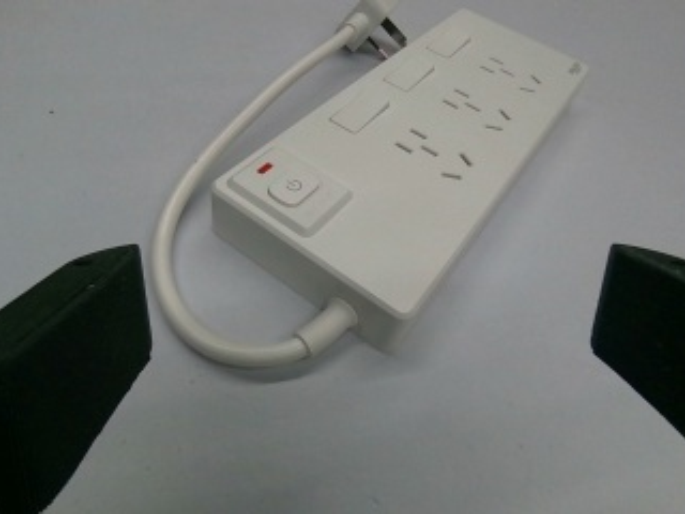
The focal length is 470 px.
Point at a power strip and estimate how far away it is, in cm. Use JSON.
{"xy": [401, 172], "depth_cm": 18.7}
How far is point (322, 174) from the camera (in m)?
0.178
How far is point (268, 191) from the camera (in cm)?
16.8
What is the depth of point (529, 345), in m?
0.177
